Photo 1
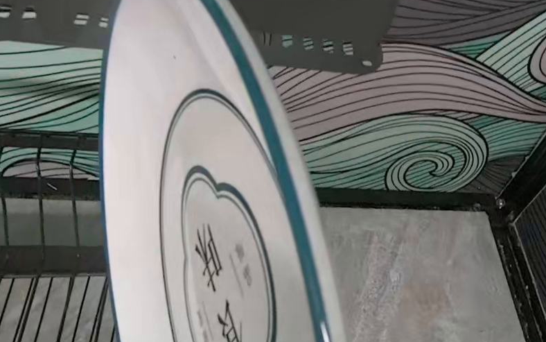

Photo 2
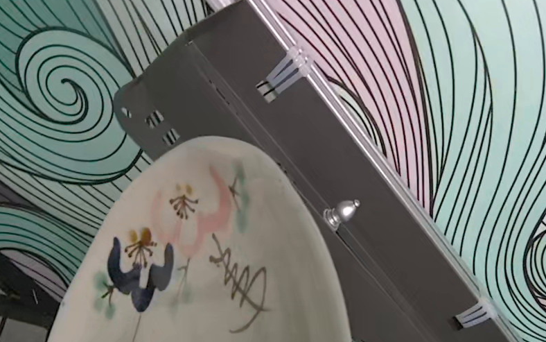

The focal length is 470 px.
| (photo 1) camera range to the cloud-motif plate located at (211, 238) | 16.8 centimeters |
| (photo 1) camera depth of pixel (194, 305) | 19.0 centimeters |
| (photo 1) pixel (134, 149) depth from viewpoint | 19.8 centimeters |
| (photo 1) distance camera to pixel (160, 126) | 17.8 centimeters |
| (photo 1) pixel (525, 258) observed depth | 64.2 centimeters |
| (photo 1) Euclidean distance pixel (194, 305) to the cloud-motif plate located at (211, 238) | 3.5 centimeters |
